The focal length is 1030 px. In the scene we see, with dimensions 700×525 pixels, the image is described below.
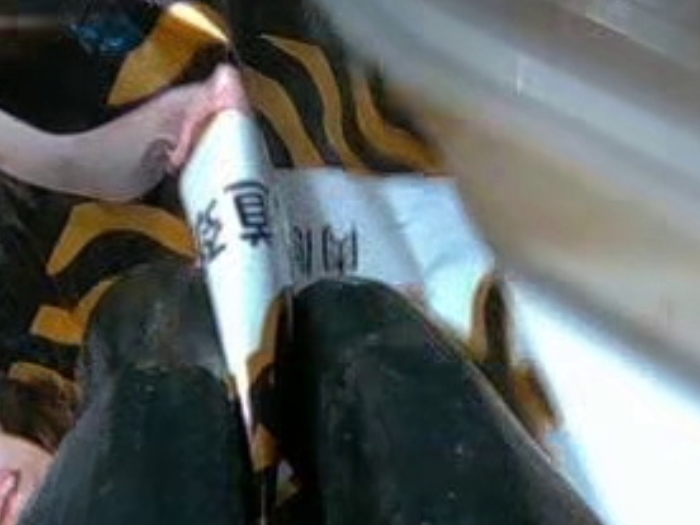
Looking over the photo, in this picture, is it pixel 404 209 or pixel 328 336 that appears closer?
pixel 328 336

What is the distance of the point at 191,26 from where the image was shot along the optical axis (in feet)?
0.325

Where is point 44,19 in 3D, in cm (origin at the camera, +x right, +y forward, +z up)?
(-3.0, 9.6, 2.4)

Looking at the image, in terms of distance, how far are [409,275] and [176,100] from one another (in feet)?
0.108

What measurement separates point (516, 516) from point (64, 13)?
0.208 ft

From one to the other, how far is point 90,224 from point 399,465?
0.166ft

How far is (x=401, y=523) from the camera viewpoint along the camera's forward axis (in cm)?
6.5

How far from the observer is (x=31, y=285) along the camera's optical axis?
10.7 cm

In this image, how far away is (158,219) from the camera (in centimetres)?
10.2

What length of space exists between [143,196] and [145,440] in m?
0.041

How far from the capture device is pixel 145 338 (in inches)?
3.05

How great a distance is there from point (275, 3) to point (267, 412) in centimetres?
5.1

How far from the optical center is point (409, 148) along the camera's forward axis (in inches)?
4.87

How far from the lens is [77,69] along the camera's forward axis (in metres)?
0.099

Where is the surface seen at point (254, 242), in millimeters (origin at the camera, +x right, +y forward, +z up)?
(-8, 87, 2)

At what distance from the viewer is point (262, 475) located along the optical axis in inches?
3.03

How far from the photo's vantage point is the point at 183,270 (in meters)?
0.087

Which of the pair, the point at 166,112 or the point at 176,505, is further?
the point at 166,112

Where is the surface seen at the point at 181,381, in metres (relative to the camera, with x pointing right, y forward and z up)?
(-0.012, 0.072, -0.008)

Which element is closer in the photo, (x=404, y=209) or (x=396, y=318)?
(x=396, y=318)

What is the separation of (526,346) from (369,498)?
0.066m
